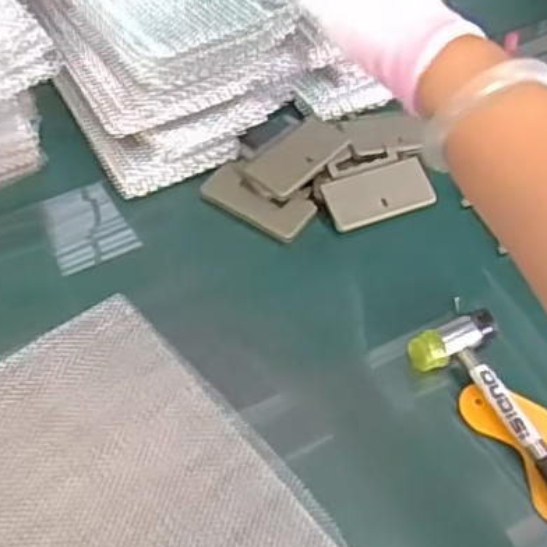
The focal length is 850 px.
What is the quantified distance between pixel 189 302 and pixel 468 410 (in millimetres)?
324

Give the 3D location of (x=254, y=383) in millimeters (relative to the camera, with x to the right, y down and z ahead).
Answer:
(-18, 104, 802)

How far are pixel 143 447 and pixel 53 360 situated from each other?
0.090m

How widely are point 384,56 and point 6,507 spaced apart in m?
0.345

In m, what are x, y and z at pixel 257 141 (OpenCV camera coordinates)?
(-0.013, -0.106, 0.690)

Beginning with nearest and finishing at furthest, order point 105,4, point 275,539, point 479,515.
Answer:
point 275,539
point 105,4
point 479,515

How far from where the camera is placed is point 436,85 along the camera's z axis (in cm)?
44.7

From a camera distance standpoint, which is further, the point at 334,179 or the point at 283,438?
the point at 283,438

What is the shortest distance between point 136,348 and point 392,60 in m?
0.253

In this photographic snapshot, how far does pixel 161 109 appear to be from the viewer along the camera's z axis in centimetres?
61.9

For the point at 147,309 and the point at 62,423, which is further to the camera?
the point at 147,309

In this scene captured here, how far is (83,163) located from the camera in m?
0.724

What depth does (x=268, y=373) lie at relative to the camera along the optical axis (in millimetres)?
795

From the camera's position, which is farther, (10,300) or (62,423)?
(10,300)

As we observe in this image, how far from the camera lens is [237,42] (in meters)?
0.617

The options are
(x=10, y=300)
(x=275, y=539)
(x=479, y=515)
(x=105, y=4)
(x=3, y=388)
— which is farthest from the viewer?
(x=10, y=300)

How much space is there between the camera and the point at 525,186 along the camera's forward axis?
0.409m

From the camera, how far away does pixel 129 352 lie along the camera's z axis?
569 millimetres

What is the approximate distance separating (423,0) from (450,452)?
38.7 cm

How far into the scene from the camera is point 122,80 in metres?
0.617

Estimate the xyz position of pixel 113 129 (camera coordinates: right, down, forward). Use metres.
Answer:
(-0.121, -0.110, 0.646)

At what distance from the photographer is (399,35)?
456mm

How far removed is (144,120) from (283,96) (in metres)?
0.157
